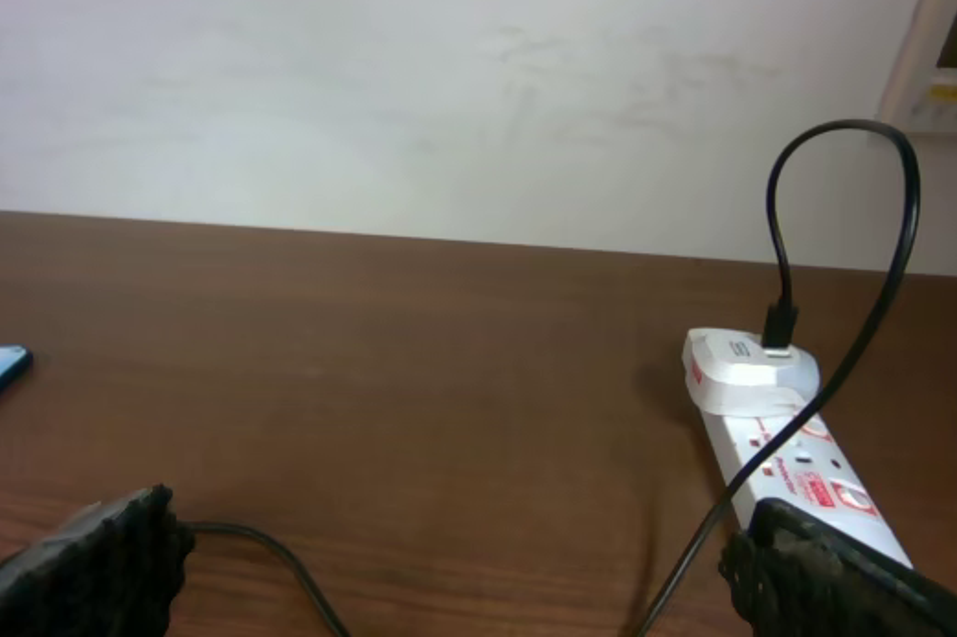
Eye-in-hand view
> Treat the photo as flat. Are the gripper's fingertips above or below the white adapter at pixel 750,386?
below
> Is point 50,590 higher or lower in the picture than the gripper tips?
lower
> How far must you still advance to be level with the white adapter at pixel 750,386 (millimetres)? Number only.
220
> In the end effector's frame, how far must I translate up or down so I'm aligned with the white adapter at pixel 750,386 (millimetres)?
down 112
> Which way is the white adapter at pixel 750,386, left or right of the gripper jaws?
right
